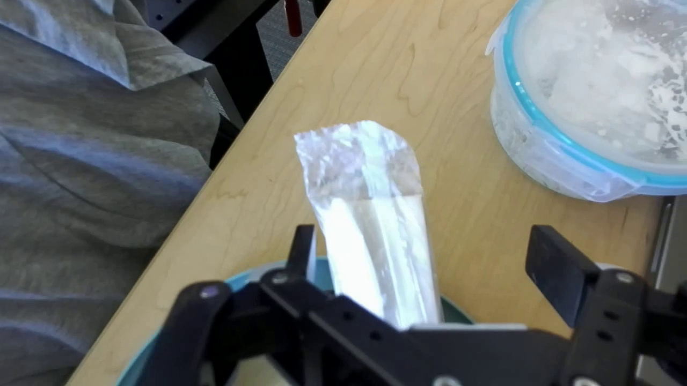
[request] Could you estimate how far the point at (50, 159) is from the camera?
[reply] 21.9 cm
[request] Let me know the depth of the point at (540, 159).
[reply] 24.4 cm
[request] Give an estimate of the distance between the point at (372, 240) and the point at (540, 159).
[reply] 13.2 cm
[request] Give the 3D distance separating the point at (149, 35) and the point at (523, 336).
[reply] 26.9 cm
[request] Which would the camera see as farther away: the point at (88, 129) or the point at (195, 120)?
[reply] the point at (195, 120)
[request] Measure how much further back the point at (372, 240) is relative to the point at (523, 336).
[reply] 8.8 cm
